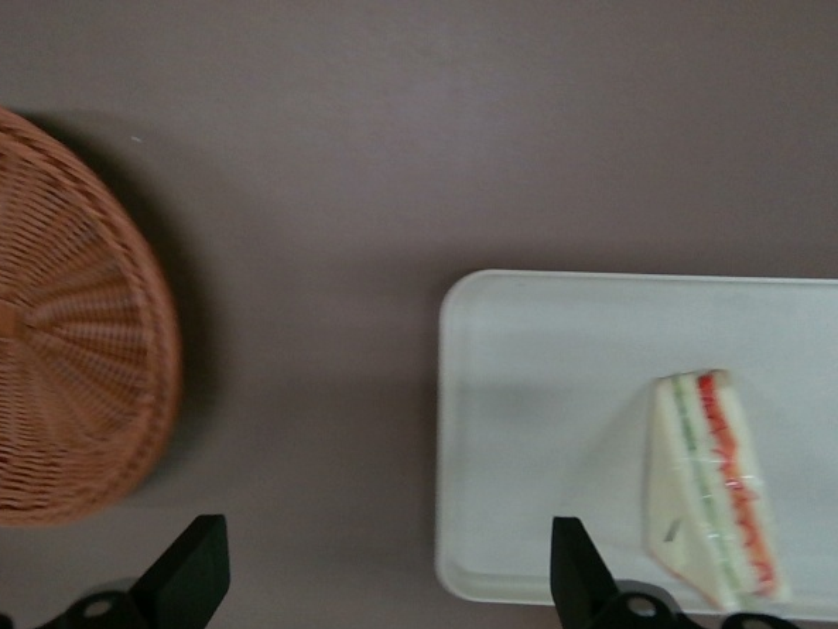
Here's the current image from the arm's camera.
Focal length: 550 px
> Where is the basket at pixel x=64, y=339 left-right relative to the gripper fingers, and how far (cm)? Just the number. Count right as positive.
-25.1
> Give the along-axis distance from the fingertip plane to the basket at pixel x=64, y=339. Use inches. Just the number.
9.2
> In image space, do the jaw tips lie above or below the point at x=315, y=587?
above
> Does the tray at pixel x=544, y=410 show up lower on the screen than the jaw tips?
no
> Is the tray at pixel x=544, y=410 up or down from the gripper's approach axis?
down
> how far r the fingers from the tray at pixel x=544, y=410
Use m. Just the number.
0.247
